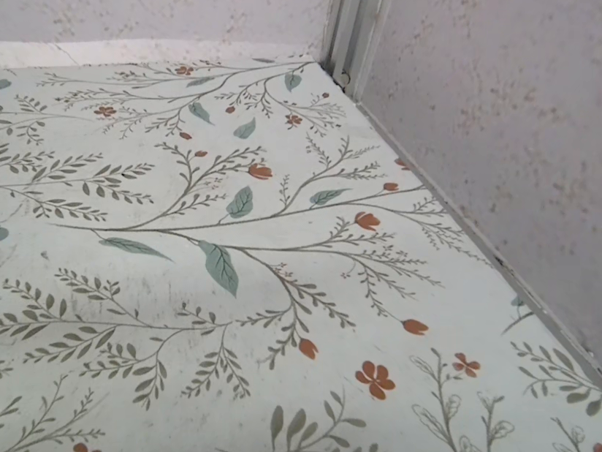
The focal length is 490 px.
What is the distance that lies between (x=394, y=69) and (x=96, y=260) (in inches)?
13.47

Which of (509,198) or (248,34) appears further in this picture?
(248,34)

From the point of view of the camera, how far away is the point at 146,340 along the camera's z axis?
0.214 m

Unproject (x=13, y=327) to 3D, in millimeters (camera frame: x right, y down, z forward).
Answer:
(-132, 43, 202)

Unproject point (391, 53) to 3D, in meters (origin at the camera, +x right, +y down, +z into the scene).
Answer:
(0.078, -0.149, 0.488)

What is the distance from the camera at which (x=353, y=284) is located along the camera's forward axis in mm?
269

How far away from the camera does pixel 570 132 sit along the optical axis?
13.27 inches

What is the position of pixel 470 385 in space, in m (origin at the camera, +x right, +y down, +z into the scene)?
(0.073, 0.067, 0.238)

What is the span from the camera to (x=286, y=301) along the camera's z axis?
25.1 cm

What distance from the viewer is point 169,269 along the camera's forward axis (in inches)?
9.80

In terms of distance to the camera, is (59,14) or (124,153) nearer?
(124,153)

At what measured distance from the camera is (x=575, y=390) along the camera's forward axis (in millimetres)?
250

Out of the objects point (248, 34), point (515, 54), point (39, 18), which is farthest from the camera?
point (248, 34)

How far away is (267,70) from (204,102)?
8.3cm

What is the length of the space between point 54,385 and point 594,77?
0.328m

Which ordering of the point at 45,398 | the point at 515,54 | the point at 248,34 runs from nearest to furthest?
the point at 45,398 < the point at 515,54 < the point at 248,34

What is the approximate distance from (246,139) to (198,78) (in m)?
0.094

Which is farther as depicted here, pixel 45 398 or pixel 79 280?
pixel 79 280

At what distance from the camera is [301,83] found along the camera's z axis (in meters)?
0.434

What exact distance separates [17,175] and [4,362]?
0.433 feet

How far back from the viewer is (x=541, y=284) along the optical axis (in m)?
0.365

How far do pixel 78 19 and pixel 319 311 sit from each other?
34.4 centimetres

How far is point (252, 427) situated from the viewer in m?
0.197
